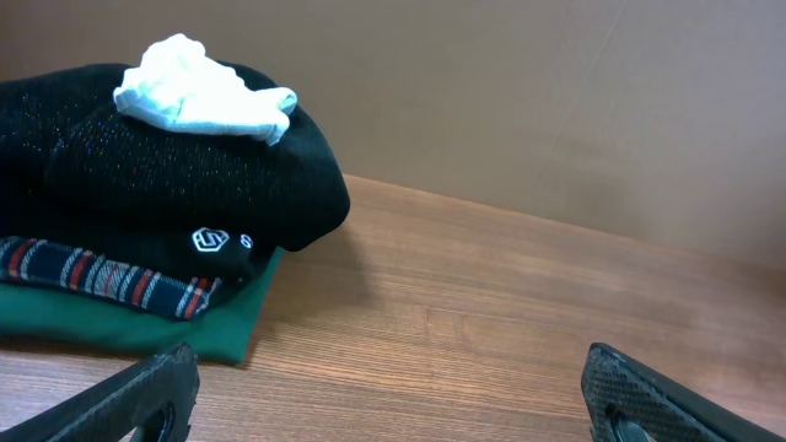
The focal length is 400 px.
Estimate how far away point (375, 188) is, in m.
0.602
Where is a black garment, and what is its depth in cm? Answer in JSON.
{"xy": [135, 172], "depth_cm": 24.1}
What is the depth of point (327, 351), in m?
0.317
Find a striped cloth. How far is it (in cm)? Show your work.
Pixel: (42, 263)
Opposite edges: (102, 299), (110, 260)
Size in the image = √((110 − 102)² + (299 − 260)²) = 40 px
Physical size ≈ 2.6 cm
Distance = focal length × physical size ÷ size in the image = 400 × 2.6 ÷ 40 = 26.0 cm
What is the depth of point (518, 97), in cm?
56.3
